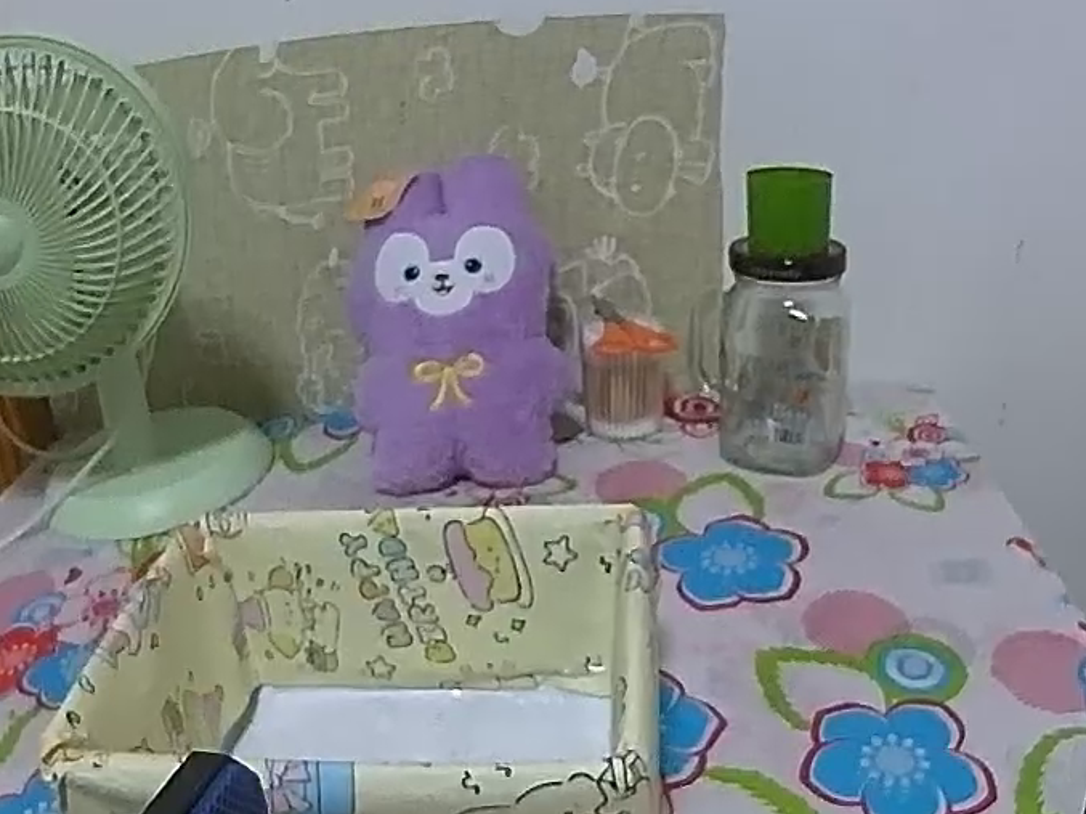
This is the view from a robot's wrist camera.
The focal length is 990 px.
(1) If you spun the picture half a turn, which of the purple plush rabbit or the green lid would sit higher in the frame?
Solution: the purple plush rabbit
(2) Which of the green fan or the green lid does not have the other one to its left, from the camera's view?
Solution: the green fan
(3) To slide the green fan toward the purple plush rabbit, which way should I push it, right or left, from the camera's view?
Solution: right
(4) If the green lid were pushed sideways toward the image's middle, would it go right or left?
Solution: left
